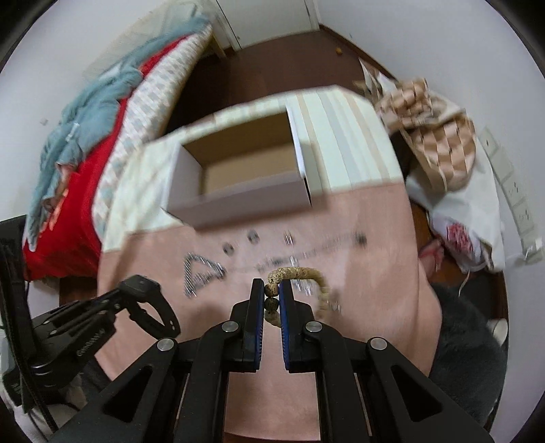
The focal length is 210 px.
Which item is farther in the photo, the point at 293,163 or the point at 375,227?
the point at 293,163

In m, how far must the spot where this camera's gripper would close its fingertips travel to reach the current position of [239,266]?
0.143

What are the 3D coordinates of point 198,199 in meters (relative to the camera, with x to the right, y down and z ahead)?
(-0.087, -0.038, 0.238)

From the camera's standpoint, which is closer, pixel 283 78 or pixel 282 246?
pixel 282 246

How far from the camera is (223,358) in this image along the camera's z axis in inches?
2.38

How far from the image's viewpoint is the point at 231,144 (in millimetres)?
306

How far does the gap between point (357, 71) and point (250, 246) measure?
1.404m

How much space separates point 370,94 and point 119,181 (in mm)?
902

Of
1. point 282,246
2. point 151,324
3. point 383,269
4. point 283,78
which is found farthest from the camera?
point 283,78

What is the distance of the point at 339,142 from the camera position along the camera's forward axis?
0.286 meters

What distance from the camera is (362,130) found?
10.96 inches

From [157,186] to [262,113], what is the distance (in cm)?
24.2

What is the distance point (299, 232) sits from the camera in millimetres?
259

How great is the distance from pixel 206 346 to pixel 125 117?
0.826m

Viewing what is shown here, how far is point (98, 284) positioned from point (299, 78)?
1.437m

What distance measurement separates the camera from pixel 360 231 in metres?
0.237

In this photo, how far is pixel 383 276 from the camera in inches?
8.33

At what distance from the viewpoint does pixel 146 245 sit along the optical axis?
32.4 centimetres

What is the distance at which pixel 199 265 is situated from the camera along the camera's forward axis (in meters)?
0.283

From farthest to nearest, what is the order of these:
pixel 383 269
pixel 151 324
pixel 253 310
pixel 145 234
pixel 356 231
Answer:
pixel 145 234 → pixel 356 231 → pixel 383 269 → pixel 151 324 → pixel 253 310

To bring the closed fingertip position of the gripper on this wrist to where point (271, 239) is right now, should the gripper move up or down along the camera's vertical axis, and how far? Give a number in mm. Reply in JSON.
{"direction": "up", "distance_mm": 26}

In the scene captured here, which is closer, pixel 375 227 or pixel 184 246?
pixel 375 227

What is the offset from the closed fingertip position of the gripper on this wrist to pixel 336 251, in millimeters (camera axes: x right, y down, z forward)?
(75, -12, 108)

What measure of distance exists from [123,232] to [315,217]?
1.228 ft

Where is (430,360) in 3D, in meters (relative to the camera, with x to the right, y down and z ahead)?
(0.196, 0.159, 0.166)

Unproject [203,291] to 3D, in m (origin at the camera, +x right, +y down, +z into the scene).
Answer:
(-0.092, 0.081, 0.268)

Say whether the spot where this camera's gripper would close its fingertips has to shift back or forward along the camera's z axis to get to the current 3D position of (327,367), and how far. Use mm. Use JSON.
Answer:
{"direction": "back", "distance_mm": 77}
